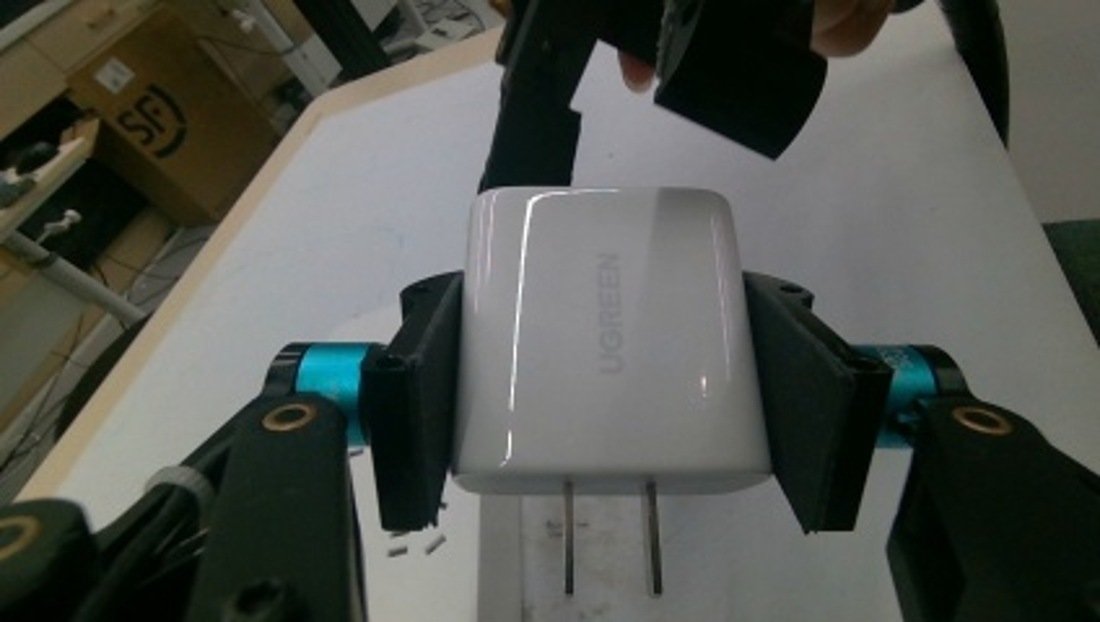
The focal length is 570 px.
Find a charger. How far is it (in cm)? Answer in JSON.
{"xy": [608, 408], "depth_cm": 7.6}
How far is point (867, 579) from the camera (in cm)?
15.2
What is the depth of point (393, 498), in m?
0.070
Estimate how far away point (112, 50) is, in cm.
202.8
